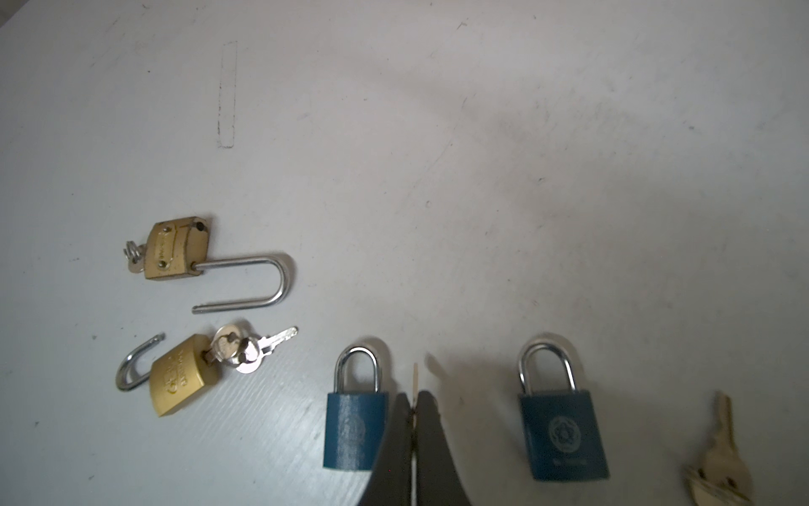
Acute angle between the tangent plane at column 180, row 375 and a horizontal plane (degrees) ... 4°
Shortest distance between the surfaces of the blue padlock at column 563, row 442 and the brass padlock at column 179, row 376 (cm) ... 9.9 cm
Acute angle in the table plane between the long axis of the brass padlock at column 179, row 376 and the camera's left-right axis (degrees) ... 9°
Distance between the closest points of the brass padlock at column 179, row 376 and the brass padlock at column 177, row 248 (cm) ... 1.0 cm
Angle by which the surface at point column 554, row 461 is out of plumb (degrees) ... 87°
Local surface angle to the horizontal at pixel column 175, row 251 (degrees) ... 7°
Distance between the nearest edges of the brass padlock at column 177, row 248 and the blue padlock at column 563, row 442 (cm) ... 11.8 cm
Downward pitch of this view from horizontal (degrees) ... 69°
